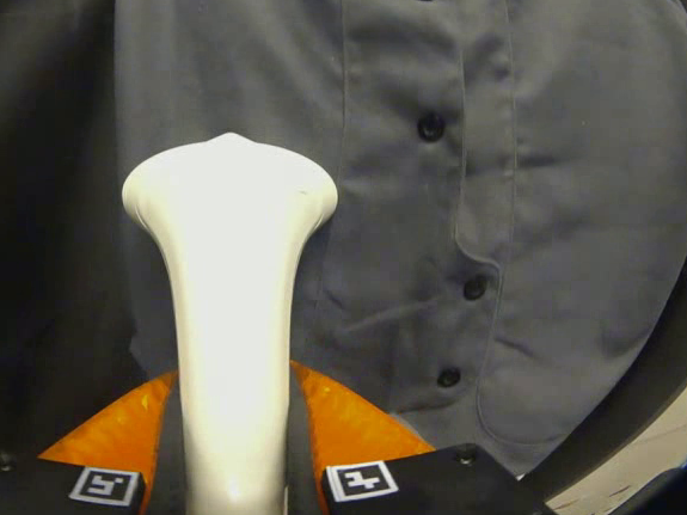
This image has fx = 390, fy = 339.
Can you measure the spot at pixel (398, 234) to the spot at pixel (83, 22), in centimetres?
Approx. 87.1 centimetres

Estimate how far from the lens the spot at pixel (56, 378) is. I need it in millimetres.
Approx. 746 millimetres

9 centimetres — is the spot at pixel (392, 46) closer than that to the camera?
No

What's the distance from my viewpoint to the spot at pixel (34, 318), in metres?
Approx. 0.666 metres

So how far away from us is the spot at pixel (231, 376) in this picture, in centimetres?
Approx. 11.3 centimetres

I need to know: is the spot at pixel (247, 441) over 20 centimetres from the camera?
No

